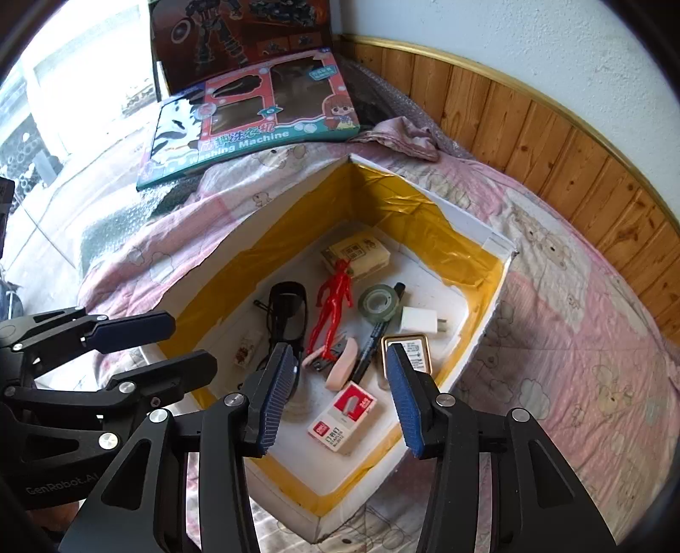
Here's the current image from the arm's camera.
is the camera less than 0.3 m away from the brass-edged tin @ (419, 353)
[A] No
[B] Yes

[B] Yes

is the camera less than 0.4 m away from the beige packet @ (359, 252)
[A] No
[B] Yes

[B] Yes

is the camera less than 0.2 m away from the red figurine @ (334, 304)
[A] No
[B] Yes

[A] No

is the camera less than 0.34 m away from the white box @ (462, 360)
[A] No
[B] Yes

[B] Yes

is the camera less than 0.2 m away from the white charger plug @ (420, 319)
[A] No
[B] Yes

[A] No

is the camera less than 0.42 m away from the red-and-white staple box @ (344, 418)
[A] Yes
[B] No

[A] Yes

